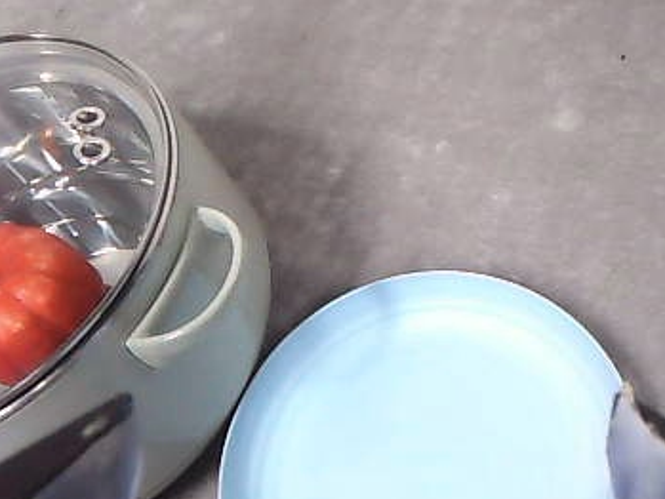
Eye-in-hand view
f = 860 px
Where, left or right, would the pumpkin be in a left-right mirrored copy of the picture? right
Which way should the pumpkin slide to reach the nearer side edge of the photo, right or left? left
